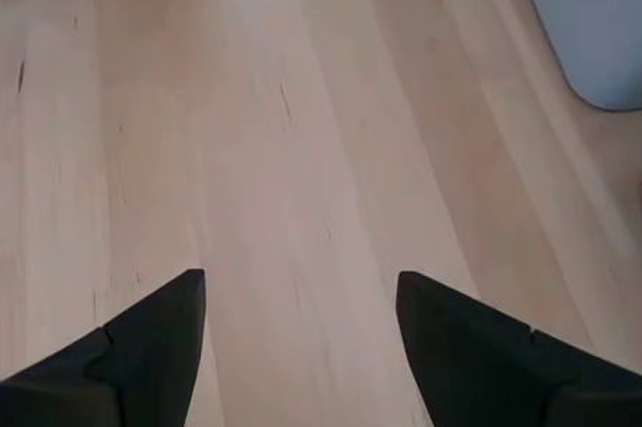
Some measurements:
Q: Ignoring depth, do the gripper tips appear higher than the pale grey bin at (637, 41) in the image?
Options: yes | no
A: no
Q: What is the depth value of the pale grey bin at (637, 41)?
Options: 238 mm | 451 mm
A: 238 mm
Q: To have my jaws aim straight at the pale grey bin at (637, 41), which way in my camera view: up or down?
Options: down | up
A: up
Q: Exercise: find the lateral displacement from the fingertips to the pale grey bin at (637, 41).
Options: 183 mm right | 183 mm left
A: 183 mm right
